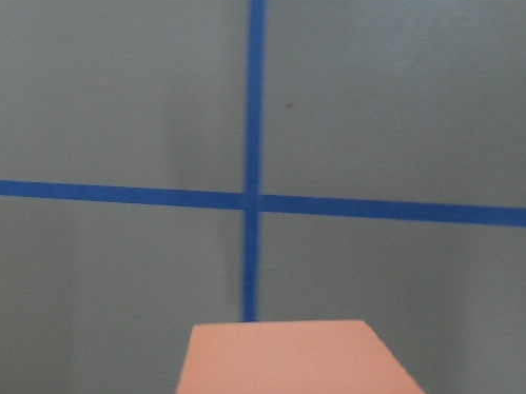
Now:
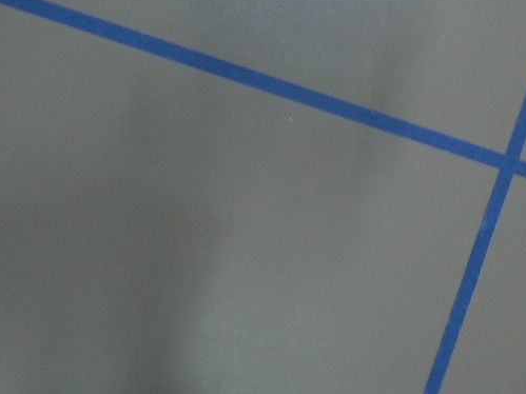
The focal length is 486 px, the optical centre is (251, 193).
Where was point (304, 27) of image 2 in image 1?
out of view
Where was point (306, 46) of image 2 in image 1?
out of view
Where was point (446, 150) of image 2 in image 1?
out of view
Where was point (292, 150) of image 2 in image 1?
out of view
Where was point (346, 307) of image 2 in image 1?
out of view
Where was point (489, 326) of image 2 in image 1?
out of view
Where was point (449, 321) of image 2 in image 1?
out of view
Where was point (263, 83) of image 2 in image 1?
out of view
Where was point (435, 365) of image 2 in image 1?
out of view
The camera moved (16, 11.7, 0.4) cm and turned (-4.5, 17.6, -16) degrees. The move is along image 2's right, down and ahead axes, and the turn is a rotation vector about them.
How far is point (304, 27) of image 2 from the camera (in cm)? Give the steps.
Match in image 1: out of view, so can't triangulate
Depth ≈ 29.3 cm
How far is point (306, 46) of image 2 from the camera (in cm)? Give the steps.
Match in image 1: out of view, so can't triangulate
Depth ≈ 29.4 cm
